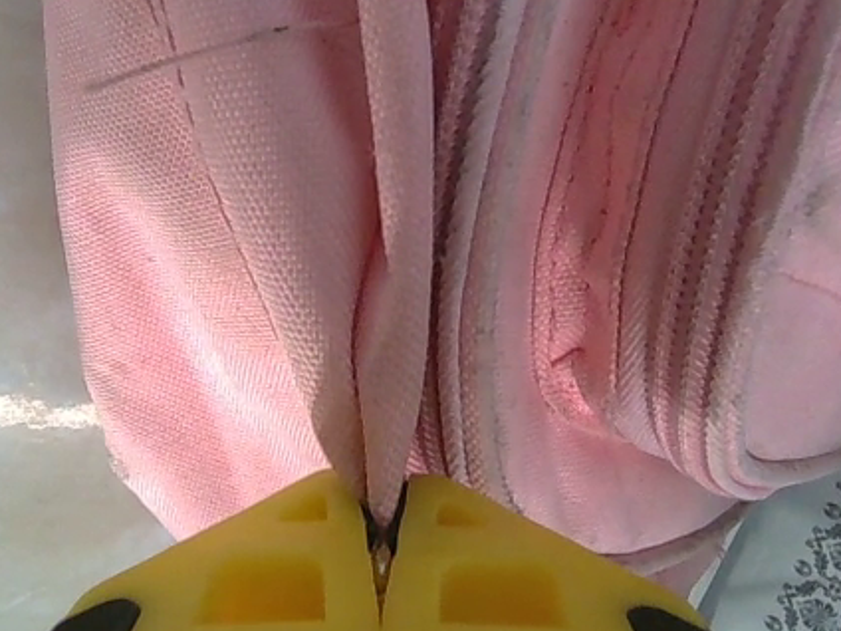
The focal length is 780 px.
Question: Which direction along each gripper axis, and how far, to get the fingertips on the pink fabric at pixel (x=397, y=252)? Round it. Write numbers in words.
Answer: Right: zero centimetres, up: four centimetres, forward: zero centimetres

